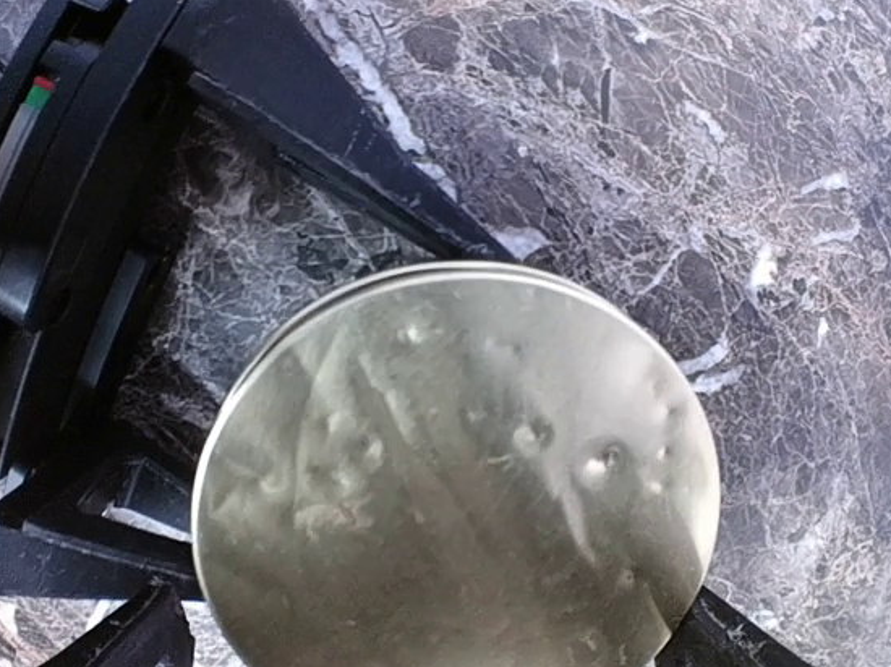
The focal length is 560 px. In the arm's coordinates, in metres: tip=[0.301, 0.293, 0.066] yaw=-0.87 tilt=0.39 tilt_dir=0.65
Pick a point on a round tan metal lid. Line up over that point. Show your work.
Round tan metal lid: pixel (456, 514)
Where the gripper would land: (422, 619)
Offset right in the picture ≈ 0.004 m
Offset up in the picture ≈ 0.028 m
Picture right, in the arm's axes = (cos(yaw), sin(yaw)) = (cos(-0.87), sin(-0.87)) = (0.645, -0.764)
Picture up, in the arm's axes = (-sin(yaw), cos(yaw)) = (0.764, 0.645)
Move = offset right × picture right + offset up × picture up = 0.004 × (0.645, -0.764) + 0.028 × (0.764, 0.645) = (0.024, 0.015) m
Goal = tip + move = (0.301, 0.293) + (0.024, 0.015) = (0.325, 0.308) m
Distance to move = √(0.024² + 0.015²) = 0.028 m
Lined up before the move (within 0.02 m)? 0.028 ≥ 0.02, so no
